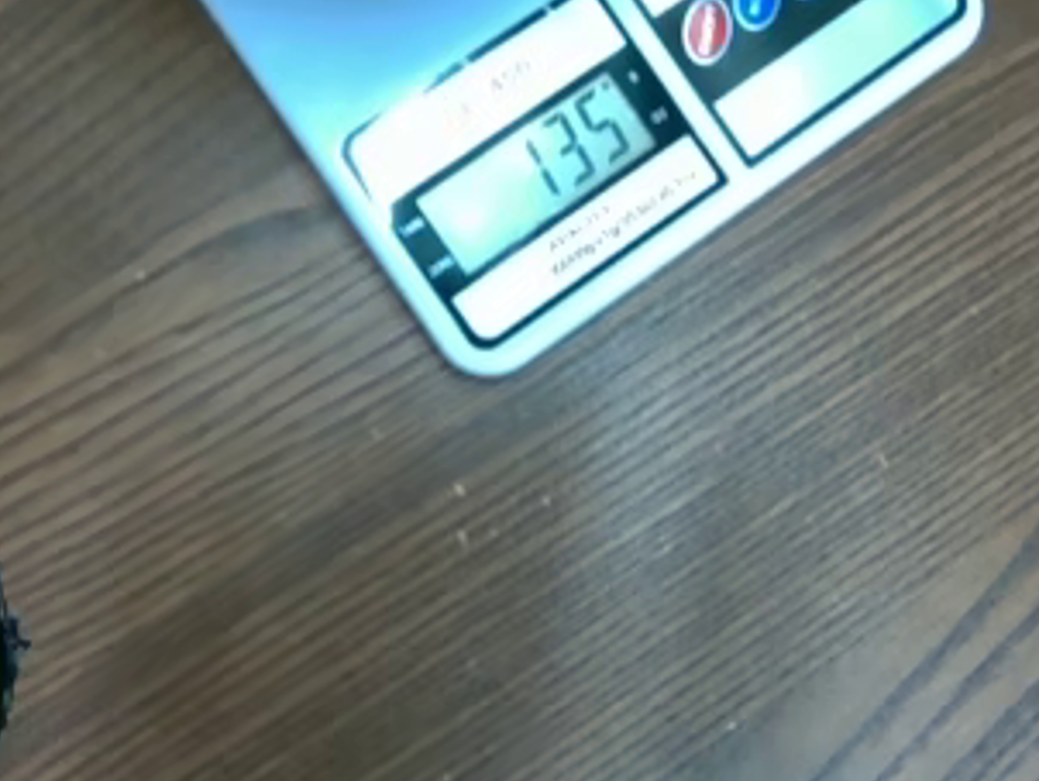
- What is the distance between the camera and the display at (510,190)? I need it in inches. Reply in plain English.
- It's 9.7 in away.
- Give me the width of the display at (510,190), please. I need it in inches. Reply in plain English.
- Looks like 0.8 in.
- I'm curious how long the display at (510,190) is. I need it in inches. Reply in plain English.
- It comes to about 2.0 in.
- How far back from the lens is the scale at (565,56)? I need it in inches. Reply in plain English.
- 9.8 in, roughly.
